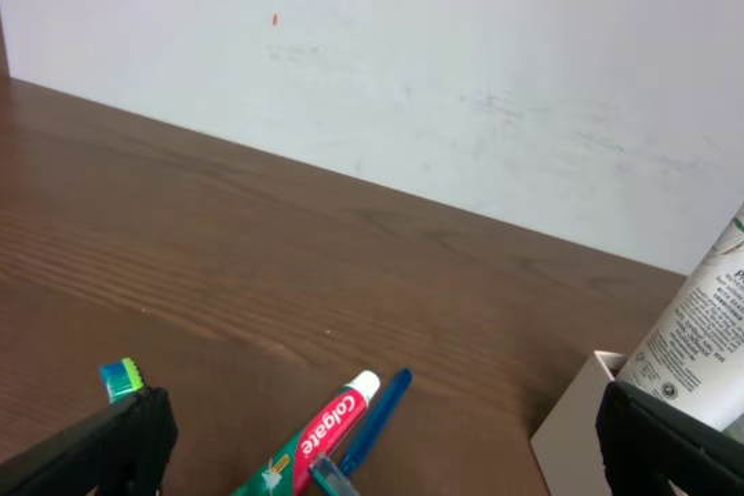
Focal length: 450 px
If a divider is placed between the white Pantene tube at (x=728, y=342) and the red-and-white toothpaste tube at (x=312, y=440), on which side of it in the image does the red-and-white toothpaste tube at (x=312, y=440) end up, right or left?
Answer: left
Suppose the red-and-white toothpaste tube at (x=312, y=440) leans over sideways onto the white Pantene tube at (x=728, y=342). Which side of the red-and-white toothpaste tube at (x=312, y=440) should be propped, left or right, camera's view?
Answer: right
